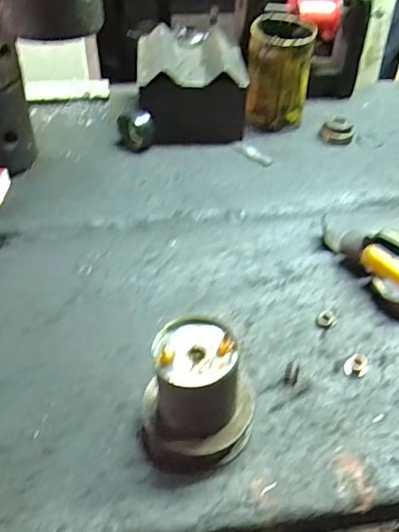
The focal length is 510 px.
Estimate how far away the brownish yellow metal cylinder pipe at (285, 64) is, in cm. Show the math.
Opposite edges: (286, 13), (266, 131)
Real span ≈ 14.7 cm
Apparent span = √((286 - 266)² + (131 - 13)²) = 120 px
Distance = focal length · real span / apparent span = 510 · 14.7 / 120 = 62.5 cm
